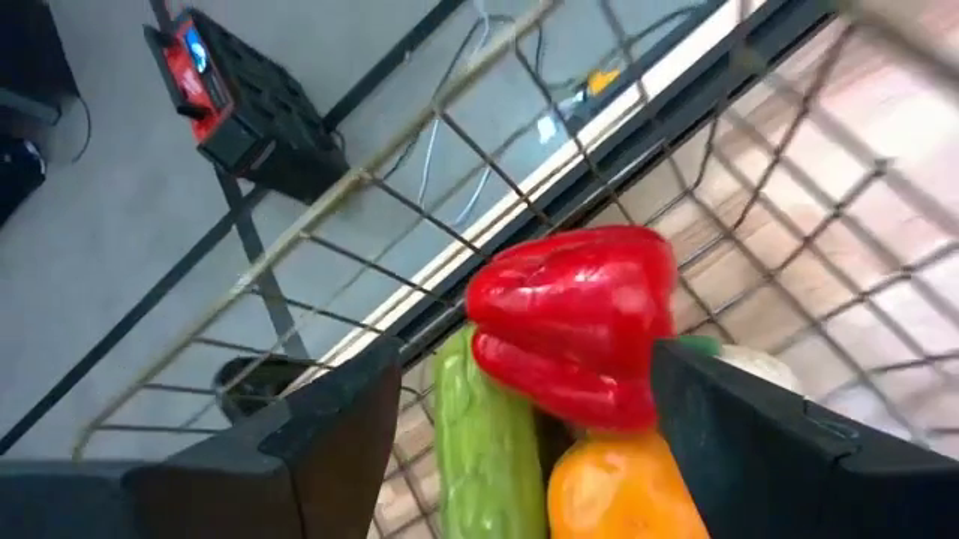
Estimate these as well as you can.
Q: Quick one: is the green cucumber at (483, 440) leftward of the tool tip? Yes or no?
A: yes
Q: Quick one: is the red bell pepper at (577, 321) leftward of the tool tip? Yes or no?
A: no
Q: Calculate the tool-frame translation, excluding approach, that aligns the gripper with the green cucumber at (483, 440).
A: left: 1.1 cm, down: 7.2 cm
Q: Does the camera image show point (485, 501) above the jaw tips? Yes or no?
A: no
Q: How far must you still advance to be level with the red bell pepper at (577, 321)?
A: 4.2 cm
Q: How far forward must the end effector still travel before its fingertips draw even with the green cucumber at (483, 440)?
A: 6.1 cm
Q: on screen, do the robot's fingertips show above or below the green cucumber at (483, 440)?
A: above
